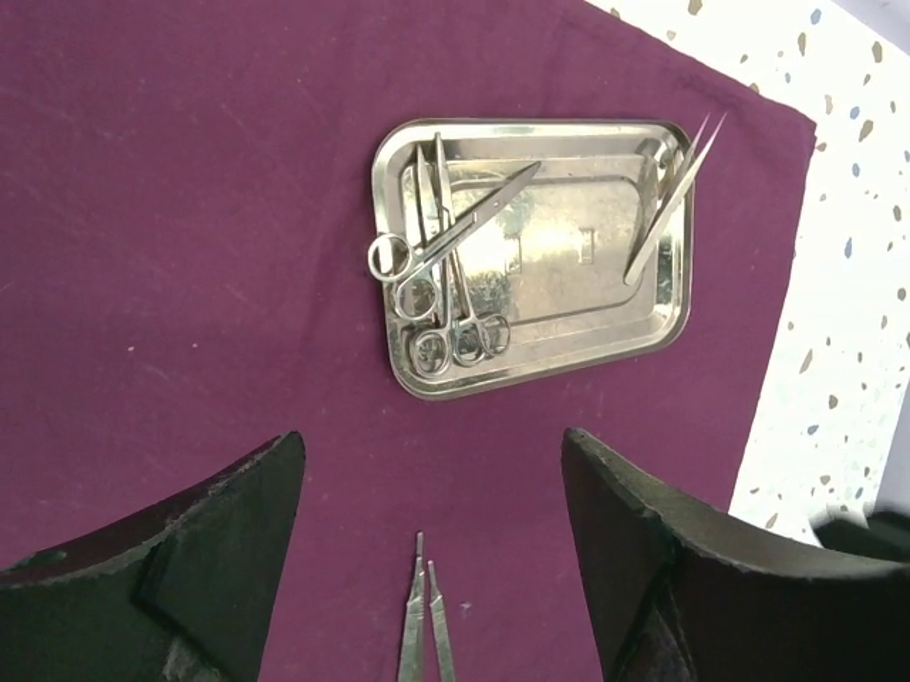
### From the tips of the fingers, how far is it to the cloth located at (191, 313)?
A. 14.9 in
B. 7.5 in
B

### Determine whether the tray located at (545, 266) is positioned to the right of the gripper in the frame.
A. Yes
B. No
A

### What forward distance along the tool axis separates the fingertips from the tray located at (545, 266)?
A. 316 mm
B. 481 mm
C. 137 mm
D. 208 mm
D

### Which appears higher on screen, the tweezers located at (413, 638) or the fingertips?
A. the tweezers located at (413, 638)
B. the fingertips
B

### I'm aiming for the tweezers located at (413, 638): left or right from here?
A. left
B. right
A

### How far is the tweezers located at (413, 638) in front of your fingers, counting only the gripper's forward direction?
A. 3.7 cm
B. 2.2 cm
B

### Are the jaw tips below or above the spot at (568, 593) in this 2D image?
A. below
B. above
B

